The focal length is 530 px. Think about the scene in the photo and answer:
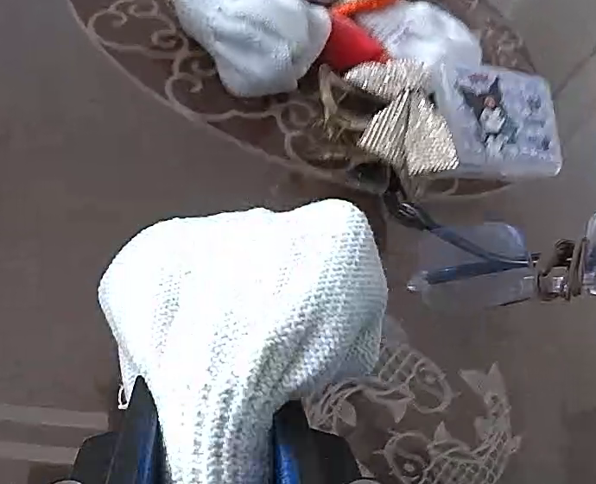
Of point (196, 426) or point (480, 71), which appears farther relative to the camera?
point (480, 71)

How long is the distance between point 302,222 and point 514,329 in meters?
0.193

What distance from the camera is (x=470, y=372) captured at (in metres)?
0.236

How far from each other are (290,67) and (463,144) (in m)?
0.092

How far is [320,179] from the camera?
256 mm

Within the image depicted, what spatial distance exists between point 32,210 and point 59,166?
0.079ft

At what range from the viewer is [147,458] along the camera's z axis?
0.087 meters

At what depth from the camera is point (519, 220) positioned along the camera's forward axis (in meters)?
0.299

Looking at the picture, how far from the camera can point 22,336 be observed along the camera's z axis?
17.2 cm

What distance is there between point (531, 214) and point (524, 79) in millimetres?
81

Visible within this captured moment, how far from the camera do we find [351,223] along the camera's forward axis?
11.1cm

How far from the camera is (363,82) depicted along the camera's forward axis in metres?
0.239

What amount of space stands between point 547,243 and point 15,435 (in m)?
0.295

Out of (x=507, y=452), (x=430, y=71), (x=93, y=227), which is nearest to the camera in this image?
(x=93, y=227)

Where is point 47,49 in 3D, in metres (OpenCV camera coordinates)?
(-0.124, -0.100, 0.236)

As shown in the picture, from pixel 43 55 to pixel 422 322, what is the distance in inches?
8.87

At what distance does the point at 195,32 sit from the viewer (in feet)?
0.805

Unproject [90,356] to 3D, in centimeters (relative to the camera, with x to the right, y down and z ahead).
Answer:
(-7.4, 4.2, 17.8)

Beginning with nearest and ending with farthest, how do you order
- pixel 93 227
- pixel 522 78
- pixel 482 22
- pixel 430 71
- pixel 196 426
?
pixel 196 426
pixel 93 227
pixel 430 71
pixel 522 78
pixel 482 22

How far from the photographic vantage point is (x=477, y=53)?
0.309 m

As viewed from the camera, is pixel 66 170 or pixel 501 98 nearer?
pixel 66 170

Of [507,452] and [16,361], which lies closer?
[16,361]

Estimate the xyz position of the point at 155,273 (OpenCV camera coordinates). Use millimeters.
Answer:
(-31, 7, 114)
